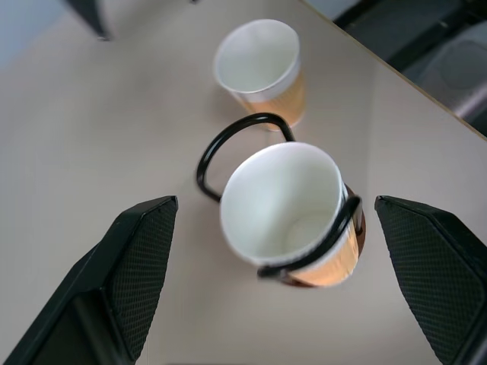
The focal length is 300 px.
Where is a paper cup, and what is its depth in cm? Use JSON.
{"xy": [257, 62], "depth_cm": 26.8}
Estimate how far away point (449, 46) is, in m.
0.39
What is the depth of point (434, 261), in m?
0.07
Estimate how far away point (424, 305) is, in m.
0.08
